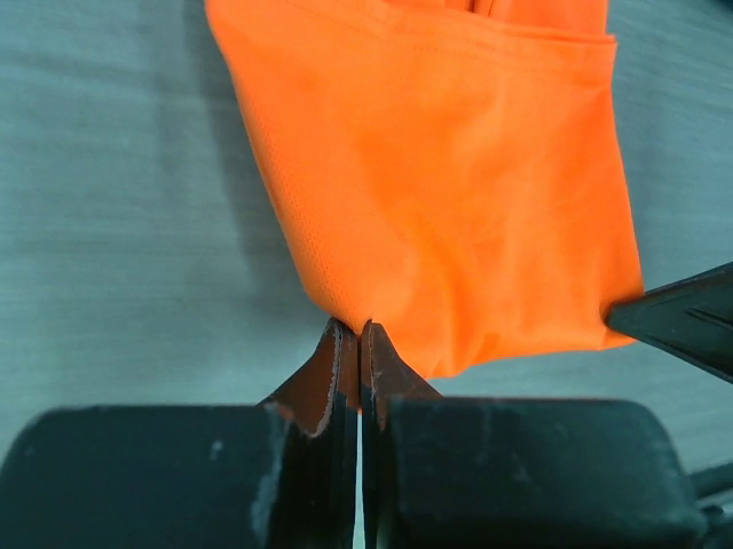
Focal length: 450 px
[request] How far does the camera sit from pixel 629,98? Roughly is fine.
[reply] It's roughly 29 centimetres from the lens.
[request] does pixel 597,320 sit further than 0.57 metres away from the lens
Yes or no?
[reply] no
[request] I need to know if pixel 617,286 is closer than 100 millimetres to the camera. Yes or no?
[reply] no
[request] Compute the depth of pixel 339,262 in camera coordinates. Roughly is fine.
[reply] About 17 centimetres from the camera.
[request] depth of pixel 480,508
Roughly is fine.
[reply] That's 3 centimetres.
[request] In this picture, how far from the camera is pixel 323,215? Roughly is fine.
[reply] 18 centimetres or so.
